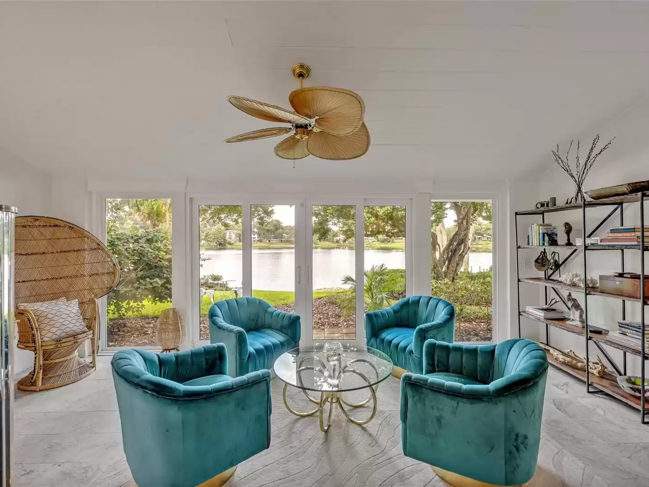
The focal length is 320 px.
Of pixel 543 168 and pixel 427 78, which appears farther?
pixel 543 168

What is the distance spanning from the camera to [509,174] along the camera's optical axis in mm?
3680

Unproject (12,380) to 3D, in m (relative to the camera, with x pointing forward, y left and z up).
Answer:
(1.01, 0.96, -0.42)

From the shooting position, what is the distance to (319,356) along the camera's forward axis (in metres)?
2.64

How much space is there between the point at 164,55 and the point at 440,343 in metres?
2.75

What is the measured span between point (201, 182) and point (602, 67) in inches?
148

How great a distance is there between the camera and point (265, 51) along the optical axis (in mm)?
2034

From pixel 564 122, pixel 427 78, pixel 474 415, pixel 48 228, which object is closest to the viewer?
pixel 474 415

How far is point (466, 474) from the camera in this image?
165 centimetres

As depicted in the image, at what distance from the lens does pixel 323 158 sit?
6.60 ft

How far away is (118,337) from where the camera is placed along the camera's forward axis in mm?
3949

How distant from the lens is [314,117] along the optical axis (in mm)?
1613

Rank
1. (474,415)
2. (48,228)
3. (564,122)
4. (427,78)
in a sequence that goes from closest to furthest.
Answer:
(474,415), (427,78), (564,122), (48,228)

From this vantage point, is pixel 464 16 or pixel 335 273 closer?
pixel 464 16

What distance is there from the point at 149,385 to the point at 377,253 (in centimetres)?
284

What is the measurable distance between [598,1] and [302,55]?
5.49ft

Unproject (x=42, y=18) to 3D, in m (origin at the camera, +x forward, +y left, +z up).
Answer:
(1.86, 1.60, 1.28)

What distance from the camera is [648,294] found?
7.48 feet

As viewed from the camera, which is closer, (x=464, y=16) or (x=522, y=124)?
(x=464, y=16)

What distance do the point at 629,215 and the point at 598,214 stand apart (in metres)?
0.27

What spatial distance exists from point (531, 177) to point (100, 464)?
187 inches

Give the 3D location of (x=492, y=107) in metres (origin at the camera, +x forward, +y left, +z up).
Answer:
(2.57, -1.37, 1.11)

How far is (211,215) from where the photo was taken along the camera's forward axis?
12.7ft
